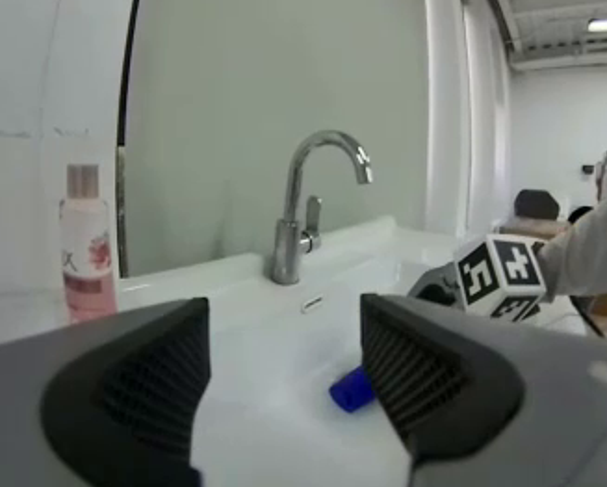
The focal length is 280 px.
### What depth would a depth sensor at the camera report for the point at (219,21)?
45.3 cm

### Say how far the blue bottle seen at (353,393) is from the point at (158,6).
74.7 cm

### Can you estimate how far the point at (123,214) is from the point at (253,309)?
28.2 cm

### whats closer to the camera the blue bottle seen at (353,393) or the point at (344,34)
the blue bottle seen at (353,393)

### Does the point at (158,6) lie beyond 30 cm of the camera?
yes

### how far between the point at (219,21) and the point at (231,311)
57.2 cm

